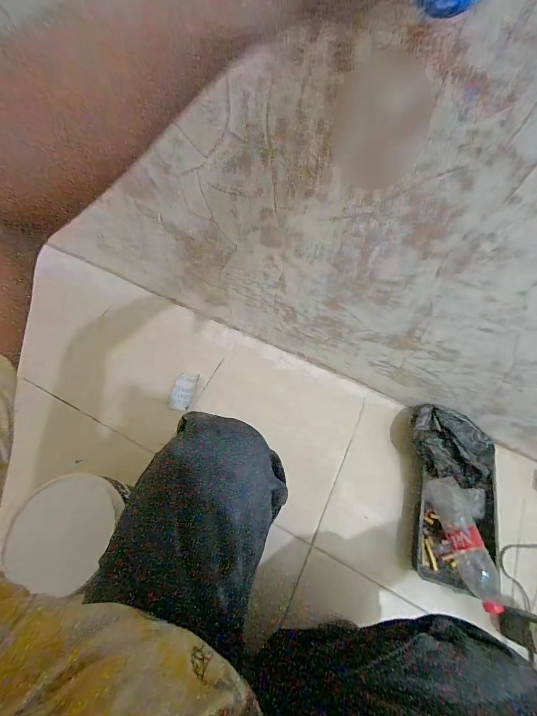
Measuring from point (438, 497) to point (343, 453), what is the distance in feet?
0.707

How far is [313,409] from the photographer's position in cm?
80.7

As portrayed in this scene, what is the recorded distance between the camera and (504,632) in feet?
1.950

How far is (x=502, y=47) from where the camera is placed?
0.253 m

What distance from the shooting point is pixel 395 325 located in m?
0.585

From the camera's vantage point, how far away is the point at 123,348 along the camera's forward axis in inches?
34.60

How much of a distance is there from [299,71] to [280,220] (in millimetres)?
193

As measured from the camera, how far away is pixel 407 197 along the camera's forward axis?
15.05 inches

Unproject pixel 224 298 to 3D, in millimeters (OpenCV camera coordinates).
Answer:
(-115, -156, 795)

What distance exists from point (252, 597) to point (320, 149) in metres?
0.773

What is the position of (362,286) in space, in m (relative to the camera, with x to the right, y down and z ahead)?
(0.171, -0.129, 0.549)

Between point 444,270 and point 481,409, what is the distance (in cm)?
41.1

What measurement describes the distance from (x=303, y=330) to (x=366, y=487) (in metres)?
0.406

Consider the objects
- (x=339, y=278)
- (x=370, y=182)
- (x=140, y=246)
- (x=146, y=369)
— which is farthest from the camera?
(x=146, y=369)

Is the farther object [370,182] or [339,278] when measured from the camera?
[339,278]

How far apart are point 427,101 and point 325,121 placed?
0.110 meters

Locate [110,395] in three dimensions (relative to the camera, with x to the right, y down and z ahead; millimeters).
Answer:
(-445, 106, 854)

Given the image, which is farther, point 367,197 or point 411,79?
point 367,197

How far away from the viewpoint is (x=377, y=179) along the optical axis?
1.265 ft

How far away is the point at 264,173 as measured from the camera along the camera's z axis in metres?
0.451

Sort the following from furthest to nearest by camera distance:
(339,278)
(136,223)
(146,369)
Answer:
1. (146,369)
2. (136,223)
3. (339,278)

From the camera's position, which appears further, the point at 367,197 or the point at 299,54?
the point at 367,197

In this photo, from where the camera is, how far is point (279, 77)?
0.343 meters
